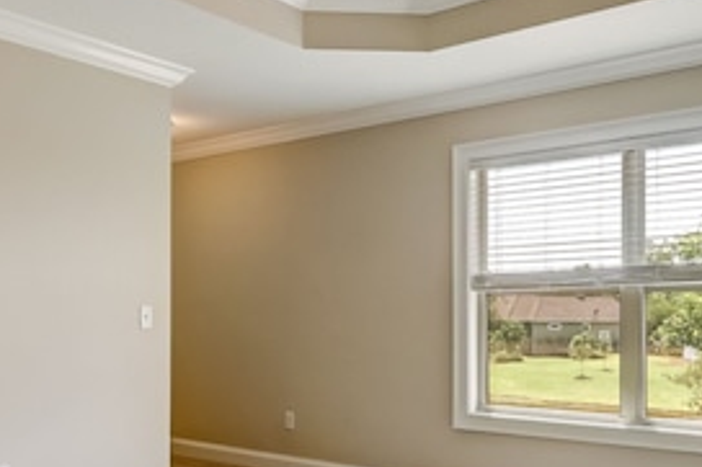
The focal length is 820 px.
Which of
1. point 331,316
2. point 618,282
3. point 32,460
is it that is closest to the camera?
point 32,460

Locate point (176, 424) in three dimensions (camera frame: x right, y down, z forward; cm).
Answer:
(-141, 154, 640)

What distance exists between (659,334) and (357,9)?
2.30m

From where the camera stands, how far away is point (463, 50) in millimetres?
4260

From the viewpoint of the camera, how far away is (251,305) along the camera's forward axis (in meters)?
5.98

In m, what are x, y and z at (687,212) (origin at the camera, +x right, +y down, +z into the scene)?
(1.71, -0.09, 4.35)

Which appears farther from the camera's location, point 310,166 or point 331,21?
point 310,166

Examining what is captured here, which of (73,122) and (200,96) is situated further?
(200,96)

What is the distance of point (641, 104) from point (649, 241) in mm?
718

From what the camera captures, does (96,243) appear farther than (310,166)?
No

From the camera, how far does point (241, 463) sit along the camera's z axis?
19.5 feet

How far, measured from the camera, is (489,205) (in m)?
5.06

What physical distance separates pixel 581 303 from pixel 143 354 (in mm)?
2459

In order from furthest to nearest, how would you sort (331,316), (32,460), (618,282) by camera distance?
(331,316) → (618,282) → (32,460)

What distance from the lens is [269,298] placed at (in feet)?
19.3

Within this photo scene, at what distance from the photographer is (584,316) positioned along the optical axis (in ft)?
15.3

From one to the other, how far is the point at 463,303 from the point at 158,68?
222 cm

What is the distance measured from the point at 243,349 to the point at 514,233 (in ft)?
7.30

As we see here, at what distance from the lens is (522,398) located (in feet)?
16.0

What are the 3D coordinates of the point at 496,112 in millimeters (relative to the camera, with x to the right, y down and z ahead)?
(847, -697, 4991)

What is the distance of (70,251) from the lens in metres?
4.02

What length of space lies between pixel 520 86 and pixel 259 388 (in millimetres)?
2758

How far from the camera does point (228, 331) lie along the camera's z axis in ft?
20.0
